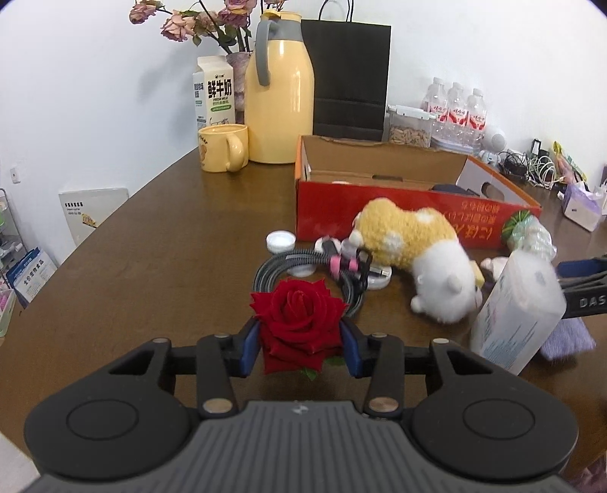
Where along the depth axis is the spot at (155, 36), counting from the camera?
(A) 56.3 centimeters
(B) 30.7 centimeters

A

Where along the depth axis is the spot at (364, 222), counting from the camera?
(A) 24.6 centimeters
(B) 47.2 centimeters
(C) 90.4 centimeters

A

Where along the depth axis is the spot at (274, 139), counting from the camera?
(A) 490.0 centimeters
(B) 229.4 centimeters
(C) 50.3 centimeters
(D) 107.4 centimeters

C

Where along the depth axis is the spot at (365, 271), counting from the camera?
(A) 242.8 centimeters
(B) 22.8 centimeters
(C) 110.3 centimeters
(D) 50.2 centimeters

B

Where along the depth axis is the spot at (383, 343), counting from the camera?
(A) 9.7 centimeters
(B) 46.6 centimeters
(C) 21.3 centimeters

A

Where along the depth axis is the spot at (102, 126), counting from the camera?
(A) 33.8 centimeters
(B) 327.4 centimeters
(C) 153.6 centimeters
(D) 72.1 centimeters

D

